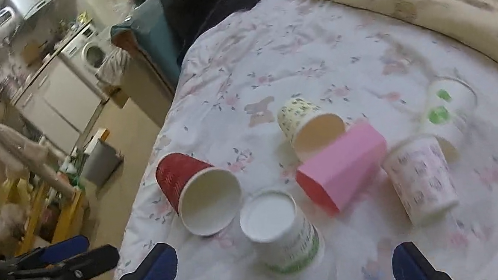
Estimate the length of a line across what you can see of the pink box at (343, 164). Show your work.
True size ≈ 6.0 cm
Edges: (326, 146), (365, 187)
Size in pixels = √((365 - 326)² + (187 - 146)²) = 57 px
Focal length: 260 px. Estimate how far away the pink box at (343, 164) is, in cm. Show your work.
Depth = focal length · true size / size in pixels = 260 · 6.0 / 57 = 27.4 cm
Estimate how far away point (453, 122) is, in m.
0.24
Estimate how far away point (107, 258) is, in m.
0.15
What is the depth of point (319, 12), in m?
0.56
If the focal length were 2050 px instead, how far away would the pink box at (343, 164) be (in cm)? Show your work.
Depth = focal length · true size / size in pixels = 2050 · 6.0 / 57 = 215.8 cm
